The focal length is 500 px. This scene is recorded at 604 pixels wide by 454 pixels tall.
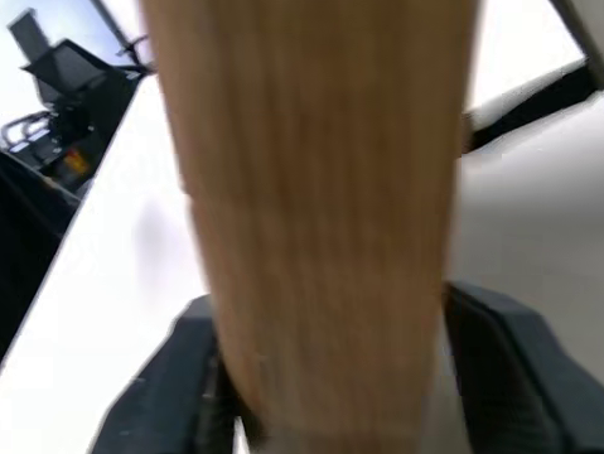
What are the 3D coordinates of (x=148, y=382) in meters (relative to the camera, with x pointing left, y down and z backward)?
(0.020, 0.020, -0.063)

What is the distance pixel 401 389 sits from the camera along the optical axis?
6.5cm

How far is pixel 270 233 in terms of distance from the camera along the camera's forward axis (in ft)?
0.183

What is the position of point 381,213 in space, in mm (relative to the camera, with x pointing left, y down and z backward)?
(-9, -1, -54)

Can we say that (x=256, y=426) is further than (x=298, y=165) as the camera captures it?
Yes

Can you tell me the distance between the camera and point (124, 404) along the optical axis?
0.061 meters

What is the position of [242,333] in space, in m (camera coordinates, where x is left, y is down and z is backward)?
(0.008, 0.014, -0.062)

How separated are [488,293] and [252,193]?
0.046 meters

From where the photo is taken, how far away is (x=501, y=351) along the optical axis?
0.229 ft

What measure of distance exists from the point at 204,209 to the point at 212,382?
24 millimetres

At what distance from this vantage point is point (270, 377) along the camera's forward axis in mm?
65

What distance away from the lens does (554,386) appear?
2.43 inches

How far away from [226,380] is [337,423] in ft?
0.055

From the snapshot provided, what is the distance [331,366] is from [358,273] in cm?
1.4

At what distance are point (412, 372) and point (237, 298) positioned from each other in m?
0.025

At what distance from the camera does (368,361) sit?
0.205 feet

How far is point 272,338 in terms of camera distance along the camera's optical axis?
62mm

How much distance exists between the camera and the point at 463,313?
8.0 centimetres
